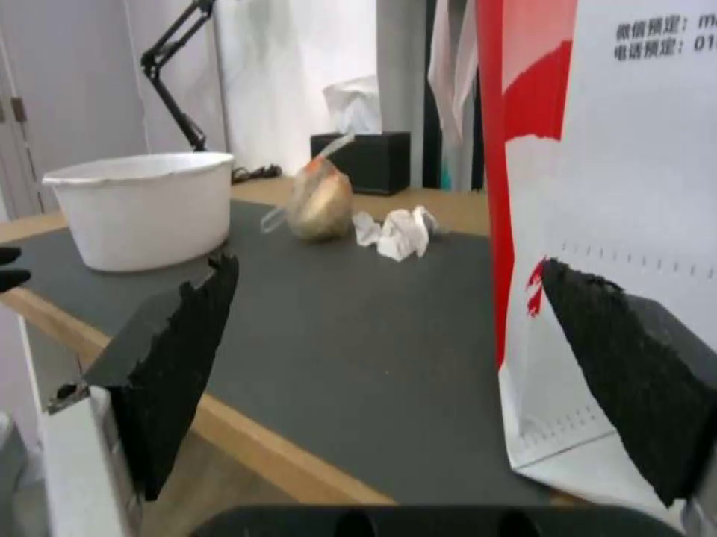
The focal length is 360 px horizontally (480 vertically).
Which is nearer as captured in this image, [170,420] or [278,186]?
[170,420]

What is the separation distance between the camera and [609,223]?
15.2 cm

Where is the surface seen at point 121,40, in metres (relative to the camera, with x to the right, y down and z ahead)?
(-0.805, -0.579, 1.218)

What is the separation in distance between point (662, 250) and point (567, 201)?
37 millimetres

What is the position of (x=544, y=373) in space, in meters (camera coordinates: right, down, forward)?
(0.093, 0.040, 0.180)

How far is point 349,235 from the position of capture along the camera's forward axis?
53.9 cm

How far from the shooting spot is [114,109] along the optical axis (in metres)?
1.20

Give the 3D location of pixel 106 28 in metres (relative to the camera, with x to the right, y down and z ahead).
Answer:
(-0.819, -0.584, 1.166)

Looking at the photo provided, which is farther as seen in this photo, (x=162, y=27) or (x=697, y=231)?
(x=162, y=27)

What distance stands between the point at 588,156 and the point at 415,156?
2.864 ft

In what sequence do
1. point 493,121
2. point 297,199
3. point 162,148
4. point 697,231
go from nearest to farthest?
point 697,231 < point 493,121 < point 297,199 < point 162,148

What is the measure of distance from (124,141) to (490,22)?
137.6 cm

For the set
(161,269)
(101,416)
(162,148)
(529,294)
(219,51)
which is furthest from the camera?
(162,148)

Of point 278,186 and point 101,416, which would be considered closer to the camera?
point 101,416

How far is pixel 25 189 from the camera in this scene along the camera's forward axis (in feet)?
3.11

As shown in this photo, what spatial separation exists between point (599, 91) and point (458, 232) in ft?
1.32

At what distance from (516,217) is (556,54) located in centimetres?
6.0

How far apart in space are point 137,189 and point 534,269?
41.6cm

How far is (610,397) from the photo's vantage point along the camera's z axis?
0.09 metres

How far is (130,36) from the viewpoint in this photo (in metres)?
1.26

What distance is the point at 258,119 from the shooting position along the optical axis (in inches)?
43.32

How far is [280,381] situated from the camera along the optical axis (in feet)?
0.89

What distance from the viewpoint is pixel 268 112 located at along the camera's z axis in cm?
107.0
